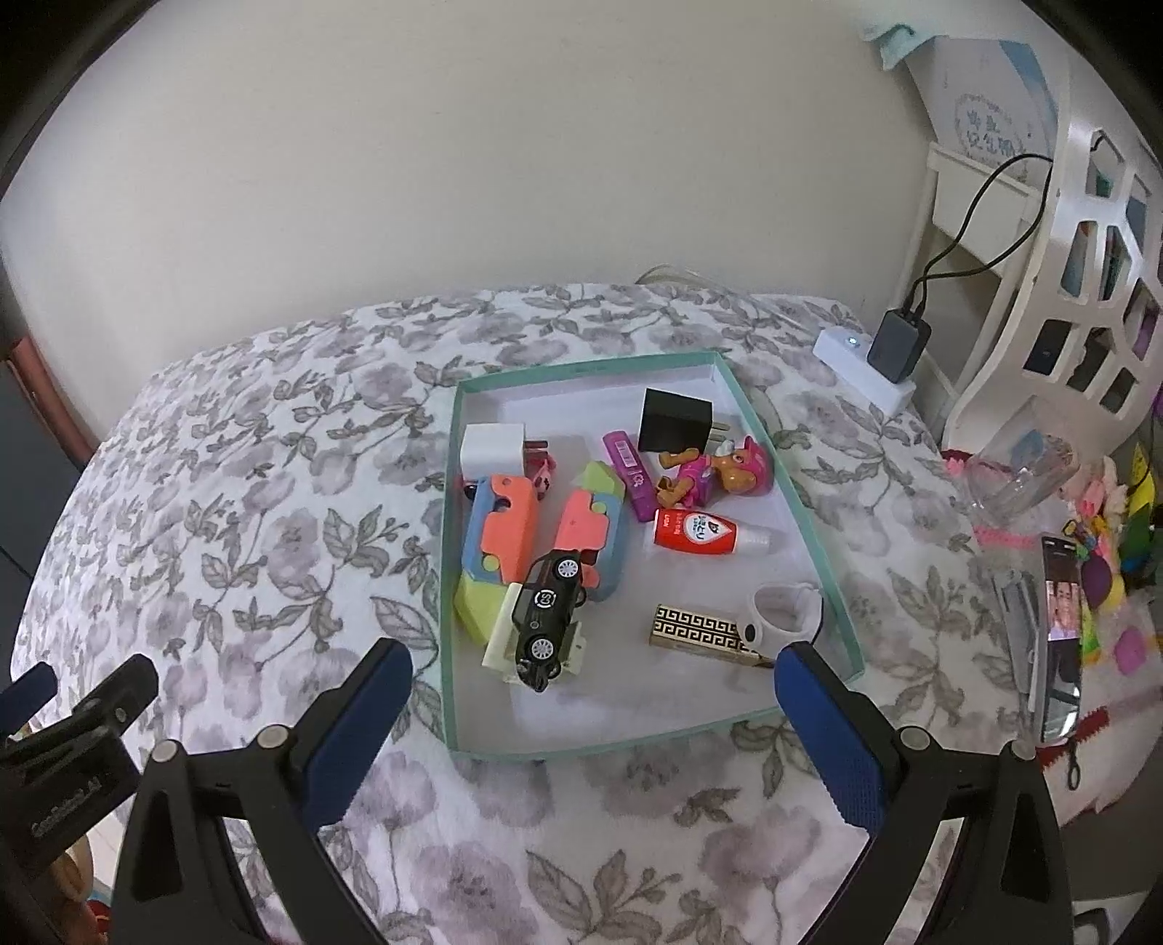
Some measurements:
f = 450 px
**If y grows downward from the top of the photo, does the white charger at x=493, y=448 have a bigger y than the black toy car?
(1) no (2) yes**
1

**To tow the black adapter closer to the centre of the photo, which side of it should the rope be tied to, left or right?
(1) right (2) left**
2

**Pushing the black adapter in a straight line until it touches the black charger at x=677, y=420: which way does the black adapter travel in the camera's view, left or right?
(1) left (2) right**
1

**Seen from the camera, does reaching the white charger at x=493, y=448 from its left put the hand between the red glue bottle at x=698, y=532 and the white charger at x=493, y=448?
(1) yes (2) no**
2

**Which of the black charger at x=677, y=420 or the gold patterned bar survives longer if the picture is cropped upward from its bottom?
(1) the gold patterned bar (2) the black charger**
2

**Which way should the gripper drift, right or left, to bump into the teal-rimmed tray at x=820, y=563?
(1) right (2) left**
1

